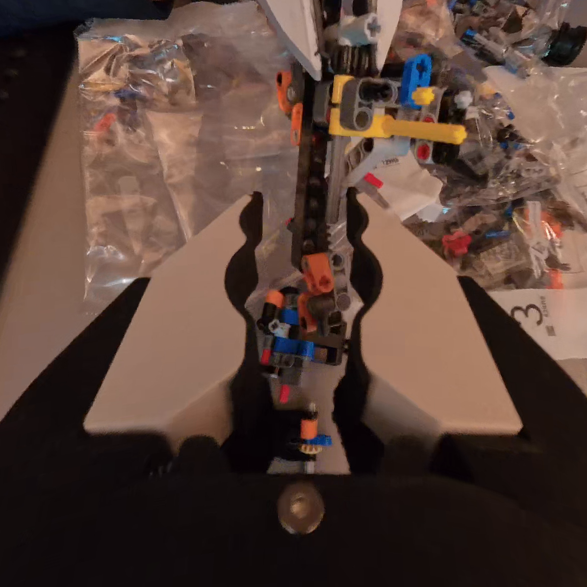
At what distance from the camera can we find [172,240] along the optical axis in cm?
26.1

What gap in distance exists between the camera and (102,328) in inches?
3.22

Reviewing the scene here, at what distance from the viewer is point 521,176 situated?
24.3cm

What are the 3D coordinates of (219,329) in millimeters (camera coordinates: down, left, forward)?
(6, 15, 81)

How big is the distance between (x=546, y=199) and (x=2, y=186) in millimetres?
359

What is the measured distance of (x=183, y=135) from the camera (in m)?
0.276

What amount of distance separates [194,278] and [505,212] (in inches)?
9.03

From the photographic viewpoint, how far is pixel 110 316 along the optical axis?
84mm

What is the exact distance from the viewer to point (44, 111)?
0.918 feet

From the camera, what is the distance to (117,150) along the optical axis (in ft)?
0.882

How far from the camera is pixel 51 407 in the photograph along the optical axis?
0.069 m

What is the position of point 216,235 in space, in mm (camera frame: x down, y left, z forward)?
(-17, 21, 106)

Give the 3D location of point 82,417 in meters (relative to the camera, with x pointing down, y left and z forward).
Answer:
(0.019, 0.034, 0.068)

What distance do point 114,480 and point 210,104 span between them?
279 millimetres

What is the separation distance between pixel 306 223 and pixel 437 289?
0.209 ft

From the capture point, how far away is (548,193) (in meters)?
0.253
